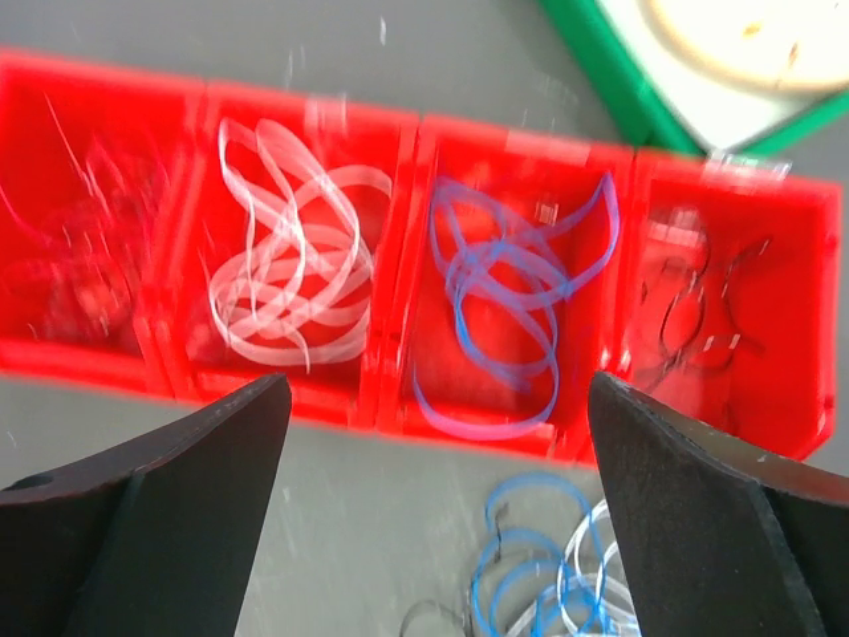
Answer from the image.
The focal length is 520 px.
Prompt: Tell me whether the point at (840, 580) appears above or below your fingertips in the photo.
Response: below

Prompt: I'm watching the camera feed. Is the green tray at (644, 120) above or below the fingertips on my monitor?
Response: above

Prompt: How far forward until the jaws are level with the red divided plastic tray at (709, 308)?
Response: around 15.4 centimeters

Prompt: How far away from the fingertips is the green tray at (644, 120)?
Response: around 27.0 centimeters

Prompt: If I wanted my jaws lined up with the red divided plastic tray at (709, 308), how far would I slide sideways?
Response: right 18.8 centimeters

